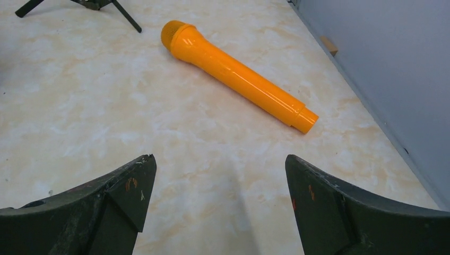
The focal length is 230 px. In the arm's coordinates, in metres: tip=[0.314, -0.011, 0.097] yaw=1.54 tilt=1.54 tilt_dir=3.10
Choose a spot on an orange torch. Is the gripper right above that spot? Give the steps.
Orange torch: at (239, 74)
Going straight down, the gripper lands at: (213, 207)
Error right in the image ≈ 0.026 m
Error up in the image ≈ 0.149 m
Image right, in the arm's axes = (cos(yaw), sin(yaw)) = (cos(1.54), sin(1.54)) = (0.031, 1.000)
Image up, in the arm's axes = (-sin(yaw), cos(yaw)) = (-1.000, 0.031)
Move = error right · image right + error up · image up = 0.026 · (0.031, 1.000) + 0.149 · (-1.000, 0.031) = (-0.148, 0.031) m
Goal = tip + move = (0.314, -0.011) + (-0.148, 0.031) = (0.166, 0.020) m
Length of the move = √((-0.148)² + 0.031²) = 0.151 m
Lined up (within 0.02 m)? 0.151 ≥ 0.02, so no
